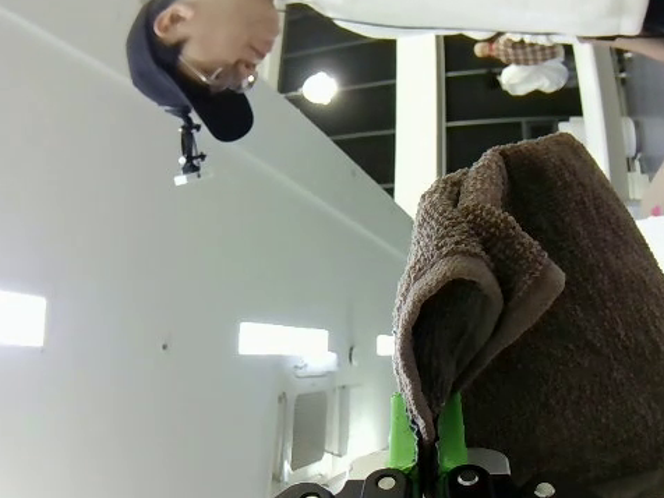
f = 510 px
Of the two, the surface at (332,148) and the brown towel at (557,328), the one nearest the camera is the brown towel at (557,328).
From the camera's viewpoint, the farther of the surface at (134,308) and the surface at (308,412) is the surface at (308,412).
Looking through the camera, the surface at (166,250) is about 2.15 metres away.
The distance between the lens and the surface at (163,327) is 2.12 metres.
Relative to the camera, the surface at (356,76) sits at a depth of 6.87 metres.
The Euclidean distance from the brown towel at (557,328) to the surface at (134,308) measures 2.03 metres.
